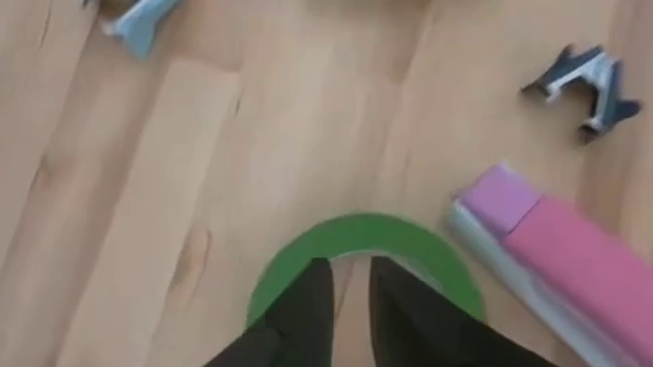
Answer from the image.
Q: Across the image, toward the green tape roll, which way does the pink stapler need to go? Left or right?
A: left
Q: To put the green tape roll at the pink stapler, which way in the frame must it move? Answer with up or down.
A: down
